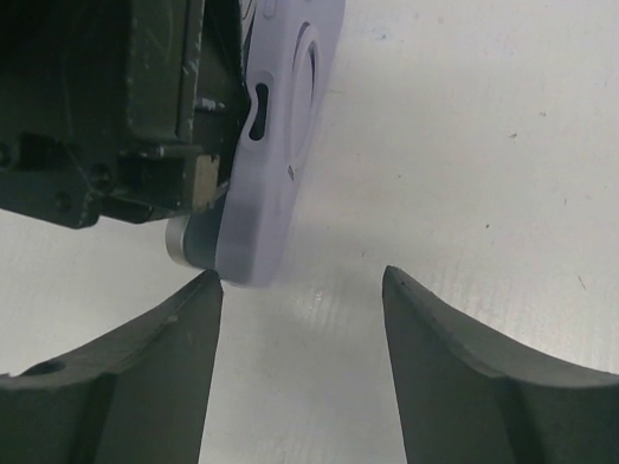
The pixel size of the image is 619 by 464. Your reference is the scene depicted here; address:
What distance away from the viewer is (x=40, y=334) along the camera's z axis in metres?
0.21

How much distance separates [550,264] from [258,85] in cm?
13.7

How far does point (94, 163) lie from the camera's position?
0.07 meters

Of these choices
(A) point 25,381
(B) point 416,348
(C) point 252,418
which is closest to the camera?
(A) point 25,381

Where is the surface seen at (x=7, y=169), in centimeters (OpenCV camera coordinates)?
(-5.2, -1.1, 7.8)

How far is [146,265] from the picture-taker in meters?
0.21

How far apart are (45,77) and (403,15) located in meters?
0.19

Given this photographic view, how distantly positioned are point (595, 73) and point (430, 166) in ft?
0.28

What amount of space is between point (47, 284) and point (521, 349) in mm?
210

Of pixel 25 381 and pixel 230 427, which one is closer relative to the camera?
pixel 25 381

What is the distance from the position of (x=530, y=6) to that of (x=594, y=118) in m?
0.06

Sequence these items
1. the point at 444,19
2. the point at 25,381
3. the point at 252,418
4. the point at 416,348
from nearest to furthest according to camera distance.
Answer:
the point at 25,381 < the point at 416,348 < the point at 252,418 < the point at 444,19

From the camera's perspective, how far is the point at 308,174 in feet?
0.69

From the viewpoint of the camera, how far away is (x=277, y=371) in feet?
0.64

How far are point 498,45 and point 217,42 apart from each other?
14.9 cm

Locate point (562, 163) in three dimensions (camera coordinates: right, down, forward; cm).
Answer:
(10.9, -2.9, 19.8)

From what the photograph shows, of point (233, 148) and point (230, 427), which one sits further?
point (230, 427)

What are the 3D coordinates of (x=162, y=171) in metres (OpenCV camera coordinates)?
(-0.025, -0.010, 0.077)

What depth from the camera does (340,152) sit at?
0.21m

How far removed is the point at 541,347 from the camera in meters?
0.18

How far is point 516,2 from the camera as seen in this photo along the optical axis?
21.5 cm

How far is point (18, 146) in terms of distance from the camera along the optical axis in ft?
0.25

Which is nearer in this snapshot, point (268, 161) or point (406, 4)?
point (268, 161)
